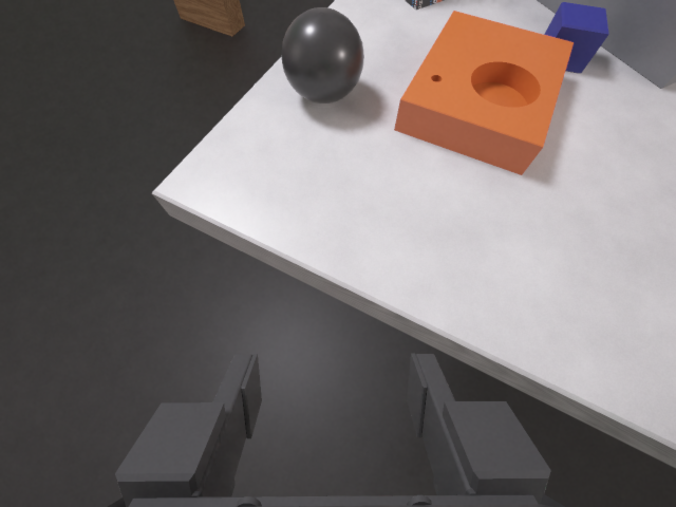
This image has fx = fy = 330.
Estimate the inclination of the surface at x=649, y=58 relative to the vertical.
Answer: 0°
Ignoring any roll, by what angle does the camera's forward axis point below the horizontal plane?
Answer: 64°
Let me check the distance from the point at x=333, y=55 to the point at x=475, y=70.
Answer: 10 cm
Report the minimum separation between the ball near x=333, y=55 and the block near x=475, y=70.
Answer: 3 cm
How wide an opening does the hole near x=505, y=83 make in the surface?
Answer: 5 cm
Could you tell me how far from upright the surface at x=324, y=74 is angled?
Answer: 14°
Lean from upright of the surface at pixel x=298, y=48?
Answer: 39°
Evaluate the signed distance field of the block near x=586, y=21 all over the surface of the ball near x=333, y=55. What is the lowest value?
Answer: 15 cm
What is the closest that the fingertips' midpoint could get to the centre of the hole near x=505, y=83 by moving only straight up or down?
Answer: 22 cm
